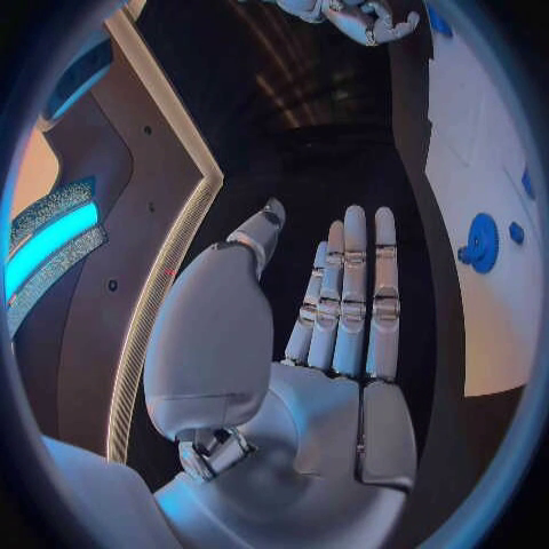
**Can you tell if the surface at (198, 143) is more than 0.6 m away from the camera? (Y/N)**
Y.

**Need the closer of the surface at (219, 170) and the surface at (310, 176) to the camera.**
surface at (310, 176)

**which is nearer, the surface at (319, 187) or the surface at (182, 222)**
surface at (319, 187)

